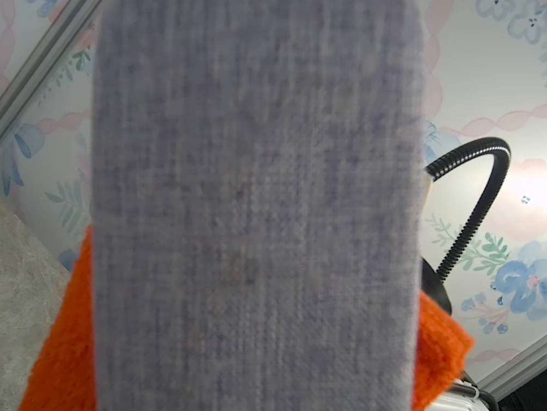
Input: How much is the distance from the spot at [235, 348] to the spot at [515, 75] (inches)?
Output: Approximately 29 inches
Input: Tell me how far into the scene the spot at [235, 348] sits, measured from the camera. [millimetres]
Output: Approximately 60 millimetres
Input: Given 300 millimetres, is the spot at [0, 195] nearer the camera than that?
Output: No
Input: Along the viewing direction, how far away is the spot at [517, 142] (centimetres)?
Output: Approximately 66 centimetres
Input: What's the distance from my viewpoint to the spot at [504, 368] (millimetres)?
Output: Approximately 708 millimetres
